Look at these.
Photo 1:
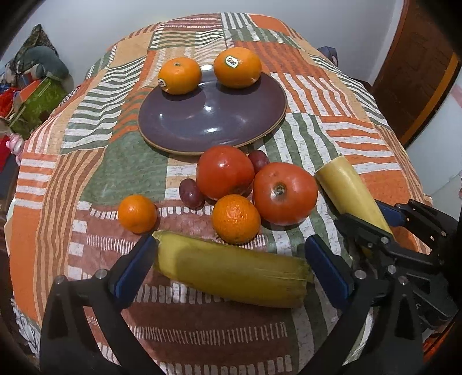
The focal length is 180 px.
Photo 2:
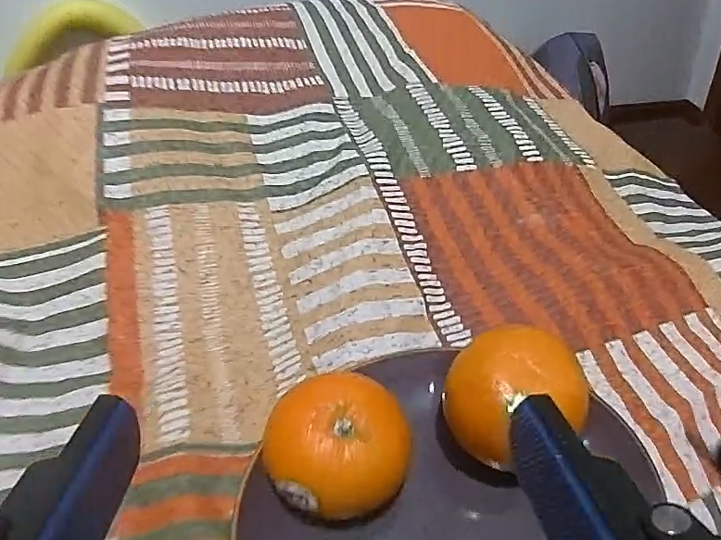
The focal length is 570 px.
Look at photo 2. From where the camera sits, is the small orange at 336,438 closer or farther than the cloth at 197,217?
closer
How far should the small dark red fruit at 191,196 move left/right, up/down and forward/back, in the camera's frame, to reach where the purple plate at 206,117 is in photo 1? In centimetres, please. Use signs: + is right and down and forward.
(+0.2, -9.2, +6.0)
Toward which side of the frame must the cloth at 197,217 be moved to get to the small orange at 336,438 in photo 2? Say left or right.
right
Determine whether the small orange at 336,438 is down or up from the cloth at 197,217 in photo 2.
down
